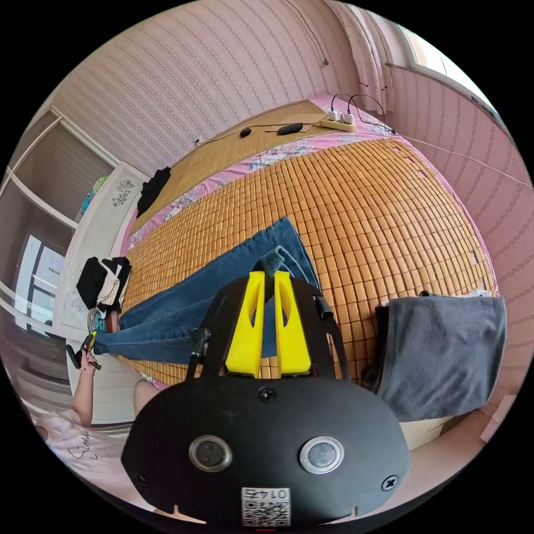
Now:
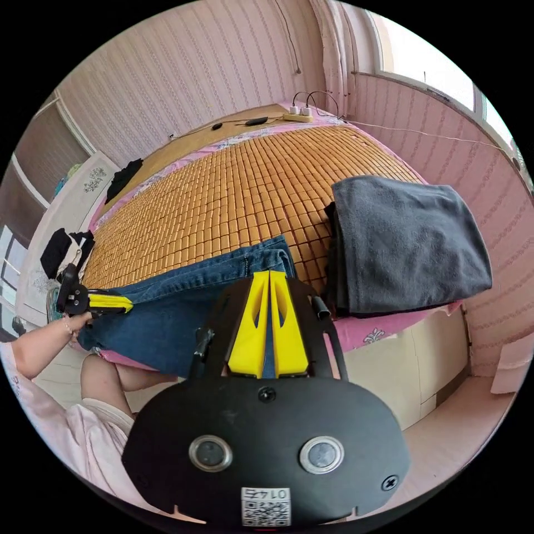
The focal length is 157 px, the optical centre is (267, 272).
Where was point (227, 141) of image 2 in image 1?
[260, 157]
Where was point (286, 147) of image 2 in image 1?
[333, 179]
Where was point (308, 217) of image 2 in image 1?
[357, 309]
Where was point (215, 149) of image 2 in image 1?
[247, 170]
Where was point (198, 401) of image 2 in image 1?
on the gripper
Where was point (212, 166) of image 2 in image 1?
[247, 200]
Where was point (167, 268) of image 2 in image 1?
hidden
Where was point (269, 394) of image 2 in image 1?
on the gripper
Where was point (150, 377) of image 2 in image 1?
hidden
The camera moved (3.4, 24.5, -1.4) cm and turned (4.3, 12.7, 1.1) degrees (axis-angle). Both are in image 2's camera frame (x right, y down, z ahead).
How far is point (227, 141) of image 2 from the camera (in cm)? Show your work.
Match in image 1: (260, 157)
Lens distortion: too large to triangulate
Depth by eye ~ 74.2 cm
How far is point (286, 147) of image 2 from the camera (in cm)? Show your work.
Match in image 1: (333, 179)
Lens distortion: too large to triangulate
Depth by eye ~ 55.6 cm
